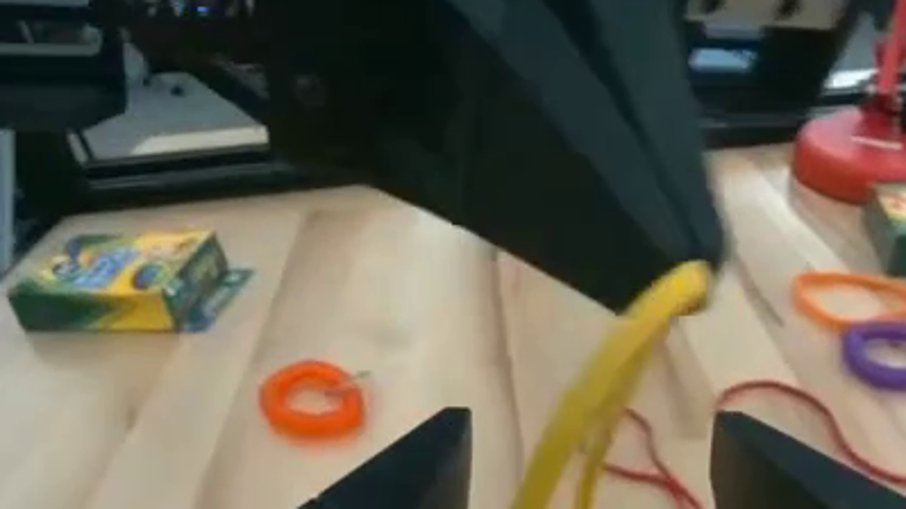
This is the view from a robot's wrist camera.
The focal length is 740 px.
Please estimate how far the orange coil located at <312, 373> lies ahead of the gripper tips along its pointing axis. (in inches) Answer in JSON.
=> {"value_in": 9.5}
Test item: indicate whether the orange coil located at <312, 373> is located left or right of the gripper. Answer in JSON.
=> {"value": "left"}
